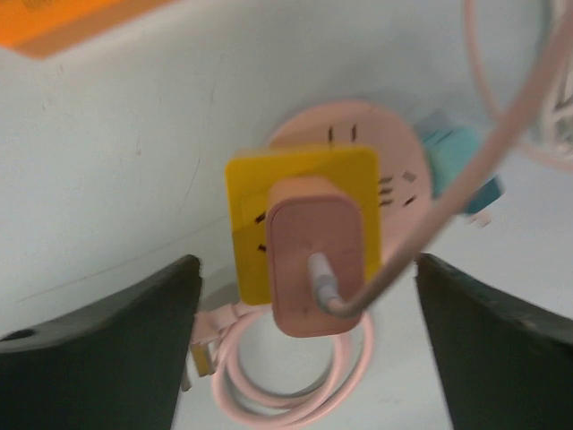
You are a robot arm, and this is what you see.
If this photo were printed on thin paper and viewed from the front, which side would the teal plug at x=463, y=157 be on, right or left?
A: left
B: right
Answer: B
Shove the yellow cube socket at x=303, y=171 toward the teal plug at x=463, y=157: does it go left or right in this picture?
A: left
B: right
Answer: B
